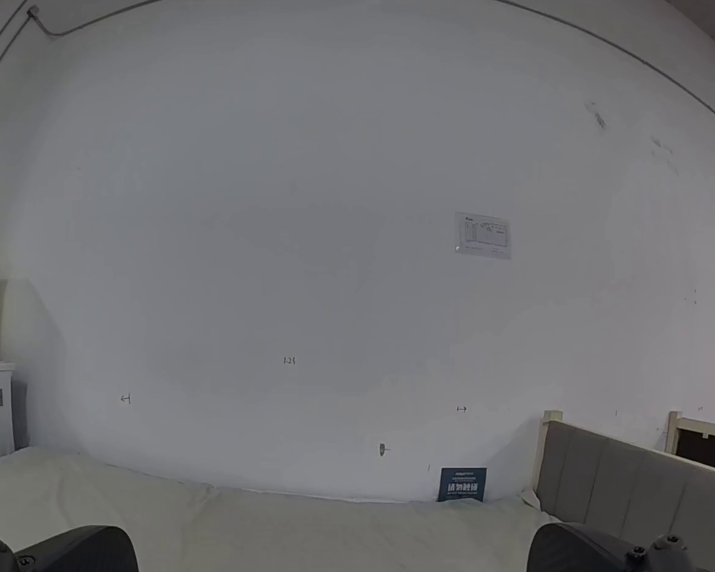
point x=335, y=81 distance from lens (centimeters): 137
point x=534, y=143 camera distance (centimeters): 137
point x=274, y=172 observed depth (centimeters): 127
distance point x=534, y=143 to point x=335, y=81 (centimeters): 89
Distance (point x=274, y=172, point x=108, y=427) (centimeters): 118
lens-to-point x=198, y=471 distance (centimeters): 103
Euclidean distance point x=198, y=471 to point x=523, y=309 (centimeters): 133
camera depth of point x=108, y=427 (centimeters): 104
